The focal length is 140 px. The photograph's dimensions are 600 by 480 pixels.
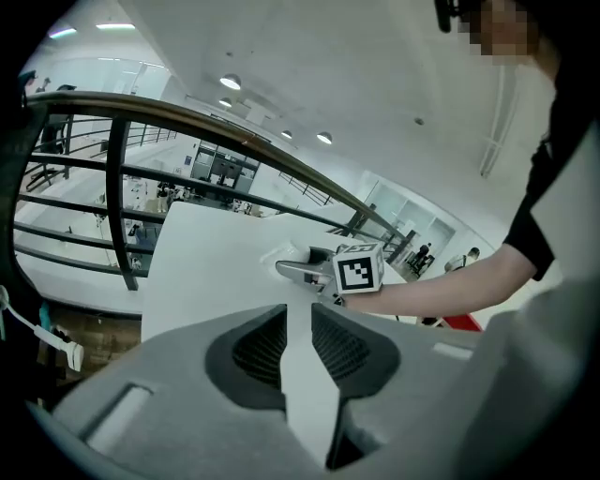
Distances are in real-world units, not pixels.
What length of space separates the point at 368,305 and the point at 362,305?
0.013 m

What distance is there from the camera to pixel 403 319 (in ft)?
1.439

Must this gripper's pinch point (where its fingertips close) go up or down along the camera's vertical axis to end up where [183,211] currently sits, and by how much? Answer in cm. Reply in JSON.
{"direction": "up", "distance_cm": 12.7}

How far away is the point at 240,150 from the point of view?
442 mm

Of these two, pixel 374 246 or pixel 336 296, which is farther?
pixel 336 296

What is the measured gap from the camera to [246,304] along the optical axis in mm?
225

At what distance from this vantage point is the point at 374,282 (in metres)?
0.206

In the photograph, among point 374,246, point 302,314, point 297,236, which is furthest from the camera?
point 297,236

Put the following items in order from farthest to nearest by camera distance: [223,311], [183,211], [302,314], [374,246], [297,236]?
[297,236] → [183,211] → [302,314] → [374,246] → [223,311]

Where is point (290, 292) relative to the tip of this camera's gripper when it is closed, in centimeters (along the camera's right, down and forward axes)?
(-2.9, 6.6, 19.2)

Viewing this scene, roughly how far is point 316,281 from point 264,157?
49.1 centimetres

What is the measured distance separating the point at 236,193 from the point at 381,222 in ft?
4.889

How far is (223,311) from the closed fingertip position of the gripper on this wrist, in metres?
0.164

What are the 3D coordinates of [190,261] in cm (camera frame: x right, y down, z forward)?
(-20.5, 4.3, 22.7)

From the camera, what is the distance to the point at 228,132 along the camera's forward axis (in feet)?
1.241

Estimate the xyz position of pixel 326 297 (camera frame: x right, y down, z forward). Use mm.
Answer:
(55, 121, 272)

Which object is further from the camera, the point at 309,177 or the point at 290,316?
the point at 309,177

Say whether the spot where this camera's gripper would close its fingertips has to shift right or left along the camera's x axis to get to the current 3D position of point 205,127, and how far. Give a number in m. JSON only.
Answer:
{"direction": "left", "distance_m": 0.306}

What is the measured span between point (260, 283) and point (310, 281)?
4.11 inches

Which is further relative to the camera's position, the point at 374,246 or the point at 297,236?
the point at 297,236

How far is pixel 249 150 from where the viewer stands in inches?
17.92

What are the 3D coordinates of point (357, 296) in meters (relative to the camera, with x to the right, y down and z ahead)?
(0.116, 0.117, 0.260)

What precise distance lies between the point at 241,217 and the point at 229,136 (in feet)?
0.929

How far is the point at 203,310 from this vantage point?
175mm

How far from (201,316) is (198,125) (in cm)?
52.3

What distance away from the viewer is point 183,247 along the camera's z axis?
0.787 ft

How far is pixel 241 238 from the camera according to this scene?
1.214 ft
